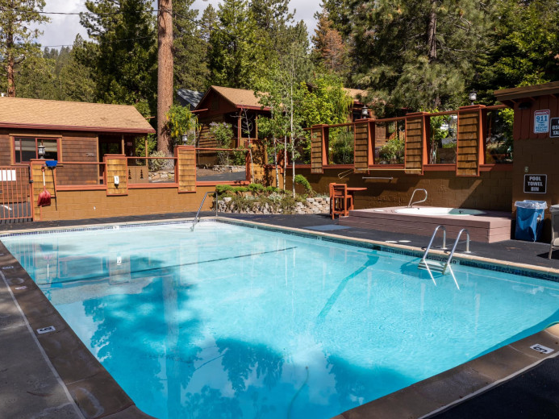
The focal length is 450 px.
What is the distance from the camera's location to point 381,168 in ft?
41.2

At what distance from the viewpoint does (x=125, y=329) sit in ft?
16.3

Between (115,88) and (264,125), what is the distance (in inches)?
656

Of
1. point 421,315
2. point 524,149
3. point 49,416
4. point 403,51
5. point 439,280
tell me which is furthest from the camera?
point 403,51

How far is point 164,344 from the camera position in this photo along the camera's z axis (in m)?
4.55

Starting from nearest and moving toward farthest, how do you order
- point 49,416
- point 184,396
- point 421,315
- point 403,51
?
point 49,416 < point 184,396 < point 421,315 < point 403,51

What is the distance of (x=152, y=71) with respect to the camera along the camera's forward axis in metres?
29.4

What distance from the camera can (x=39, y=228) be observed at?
10828 mm

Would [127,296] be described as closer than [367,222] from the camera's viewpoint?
Yes

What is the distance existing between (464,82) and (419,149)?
8.60 m

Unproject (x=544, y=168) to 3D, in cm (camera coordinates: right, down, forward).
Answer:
(497, -77, 825)

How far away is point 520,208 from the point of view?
27.4ft

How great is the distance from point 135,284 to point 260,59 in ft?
93.6

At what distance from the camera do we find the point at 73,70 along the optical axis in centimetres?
4408

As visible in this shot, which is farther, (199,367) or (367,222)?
(367,222)

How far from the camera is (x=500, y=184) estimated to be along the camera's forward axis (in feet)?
32.2

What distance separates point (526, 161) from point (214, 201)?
955 centimetres

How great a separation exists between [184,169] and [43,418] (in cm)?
1233

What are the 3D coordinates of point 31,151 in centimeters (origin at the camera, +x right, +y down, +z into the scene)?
(-941, -223, 1721)

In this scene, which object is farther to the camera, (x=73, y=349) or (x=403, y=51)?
(x=403, y=51)

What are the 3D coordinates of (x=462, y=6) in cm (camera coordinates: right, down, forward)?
(730, -808, 1756)

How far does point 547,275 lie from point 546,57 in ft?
47.6

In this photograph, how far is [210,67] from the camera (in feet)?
105
